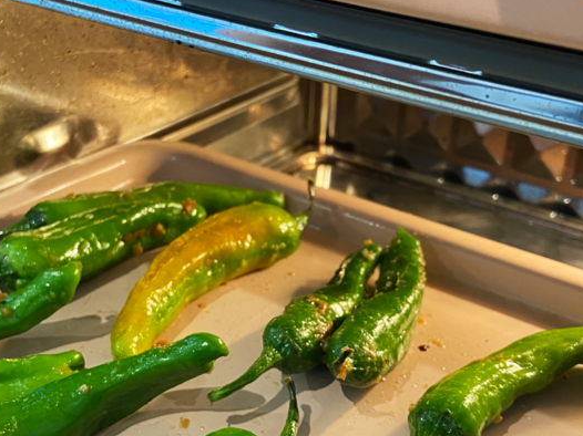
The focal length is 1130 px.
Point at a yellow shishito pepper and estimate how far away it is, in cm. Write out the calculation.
Pixel: (204, 268)
Opposite edges: (111, 333), (306, 214)
Span in the image = √((306 − 111)² + (333 − 214)²) = 228 px
Real span ≈ 6.9 cm
Distance = focal length × real span / span in the image = 1130 × 6.9 / 228 = 34.2 cm
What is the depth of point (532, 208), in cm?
39.4
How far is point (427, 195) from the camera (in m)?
0.41
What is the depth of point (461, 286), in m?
0.35
